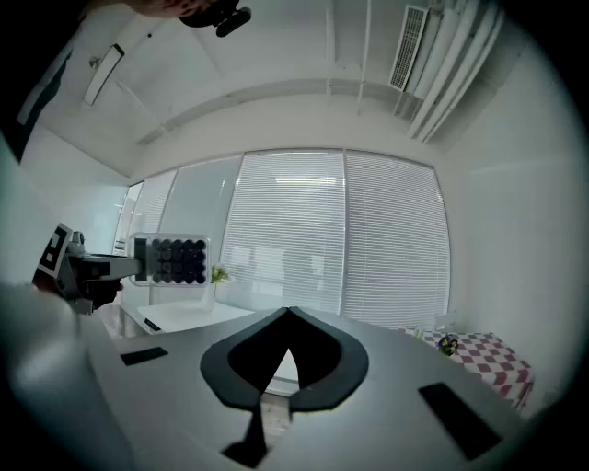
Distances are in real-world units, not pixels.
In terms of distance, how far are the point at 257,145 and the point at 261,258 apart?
1137 millimetres

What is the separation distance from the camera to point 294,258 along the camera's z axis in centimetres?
103.3

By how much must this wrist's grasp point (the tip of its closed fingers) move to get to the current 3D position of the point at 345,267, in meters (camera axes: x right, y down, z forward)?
(0.376, 0.165, 0.863)

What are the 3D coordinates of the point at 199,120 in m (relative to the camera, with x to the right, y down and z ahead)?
(-1.558, -1.900, 1.604)

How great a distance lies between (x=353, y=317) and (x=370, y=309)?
137 mm

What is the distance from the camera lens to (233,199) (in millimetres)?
1203

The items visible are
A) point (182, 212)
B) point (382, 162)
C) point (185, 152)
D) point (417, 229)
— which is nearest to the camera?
point (417, 229)

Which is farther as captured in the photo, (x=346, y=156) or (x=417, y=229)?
(x=346, y=156)

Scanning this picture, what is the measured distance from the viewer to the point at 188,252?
0.20 m

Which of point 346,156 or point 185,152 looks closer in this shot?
point 346,156

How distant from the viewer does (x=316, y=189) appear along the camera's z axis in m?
1.12

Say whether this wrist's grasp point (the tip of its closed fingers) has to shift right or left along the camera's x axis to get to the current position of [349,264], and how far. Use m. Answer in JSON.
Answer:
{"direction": "right", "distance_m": 0.404}

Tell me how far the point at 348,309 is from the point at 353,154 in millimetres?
1330

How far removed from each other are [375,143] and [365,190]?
578 mm

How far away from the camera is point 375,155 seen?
1.10 m

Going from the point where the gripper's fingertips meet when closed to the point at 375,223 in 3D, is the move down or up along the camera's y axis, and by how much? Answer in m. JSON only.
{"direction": "up", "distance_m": 0.165}

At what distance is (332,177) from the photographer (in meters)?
1.12

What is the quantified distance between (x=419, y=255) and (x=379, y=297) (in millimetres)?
477

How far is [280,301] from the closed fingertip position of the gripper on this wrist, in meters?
0.98

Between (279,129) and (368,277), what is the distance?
1.66 metres

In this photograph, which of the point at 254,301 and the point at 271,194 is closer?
the point at 254,301

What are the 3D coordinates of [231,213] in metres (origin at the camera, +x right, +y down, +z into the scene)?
(-0.567, -0.210, 1.175)

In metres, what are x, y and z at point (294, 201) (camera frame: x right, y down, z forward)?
(-0.007, -0.299, 1.120)

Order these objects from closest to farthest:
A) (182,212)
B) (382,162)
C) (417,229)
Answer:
(417,229) < (382,162) < (182,212)

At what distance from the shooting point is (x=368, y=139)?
1122 mm

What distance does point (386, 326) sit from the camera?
829mm

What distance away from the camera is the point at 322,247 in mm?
1020
